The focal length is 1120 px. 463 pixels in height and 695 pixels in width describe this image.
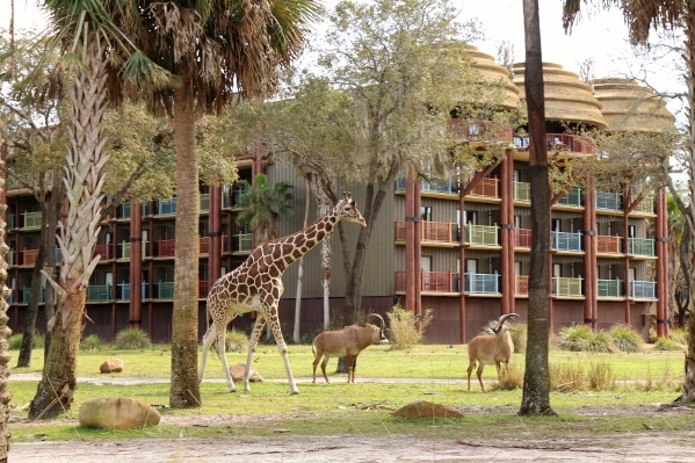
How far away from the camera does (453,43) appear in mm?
32004

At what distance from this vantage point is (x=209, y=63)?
1747 centimetres

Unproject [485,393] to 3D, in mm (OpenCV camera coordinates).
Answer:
(2469, 2905, 19984)

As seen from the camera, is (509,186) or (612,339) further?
(509,186)

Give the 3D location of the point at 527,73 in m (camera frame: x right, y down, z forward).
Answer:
(2.48, -2.17, 15.40)

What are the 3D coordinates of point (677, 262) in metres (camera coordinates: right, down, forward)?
(22.39, 2.13, 75.95)

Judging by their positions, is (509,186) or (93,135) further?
(509,186)

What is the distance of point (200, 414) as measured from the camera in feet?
54.3

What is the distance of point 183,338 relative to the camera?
17717 mm

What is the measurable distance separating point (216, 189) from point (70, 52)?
148 ft

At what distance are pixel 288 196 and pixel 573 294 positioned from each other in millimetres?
16712

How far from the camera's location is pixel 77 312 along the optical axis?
55.3 ft

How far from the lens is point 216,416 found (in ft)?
53.8

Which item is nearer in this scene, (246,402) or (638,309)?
(246,402)

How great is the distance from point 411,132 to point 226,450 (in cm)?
1896

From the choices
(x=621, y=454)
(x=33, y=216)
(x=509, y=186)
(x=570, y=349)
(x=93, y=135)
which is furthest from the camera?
(x=33, y=216)

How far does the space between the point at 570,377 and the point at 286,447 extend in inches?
386

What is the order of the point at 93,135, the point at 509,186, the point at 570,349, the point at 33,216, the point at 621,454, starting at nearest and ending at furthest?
the point at 621,454 < the point at 93,135 < the point at 570,349 < the point at 509,186 < the point at 33,216

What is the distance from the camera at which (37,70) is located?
14835 mm

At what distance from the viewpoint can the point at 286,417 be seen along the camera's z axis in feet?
52.6

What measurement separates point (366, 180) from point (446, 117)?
116 inches

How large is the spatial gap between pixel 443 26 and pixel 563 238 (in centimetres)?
3123

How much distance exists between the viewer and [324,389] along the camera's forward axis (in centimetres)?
2144
